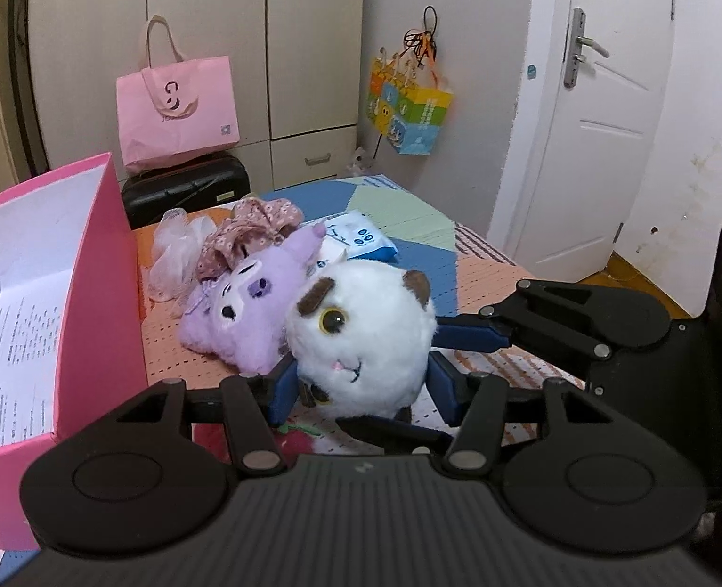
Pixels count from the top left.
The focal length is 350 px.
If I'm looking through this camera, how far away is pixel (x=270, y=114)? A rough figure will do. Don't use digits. ninety-seven centimetres
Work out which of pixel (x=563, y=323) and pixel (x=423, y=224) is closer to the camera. pixel (x=563, y=323)
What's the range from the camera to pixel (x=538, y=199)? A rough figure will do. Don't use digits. eighty-five centimetres
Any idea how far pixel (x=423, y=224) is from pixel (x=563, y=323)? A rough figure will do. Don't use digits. twenty-four centimetres
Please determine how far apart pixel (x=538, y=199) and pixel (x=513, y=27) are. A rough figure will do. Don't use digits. forty-seven centimetres
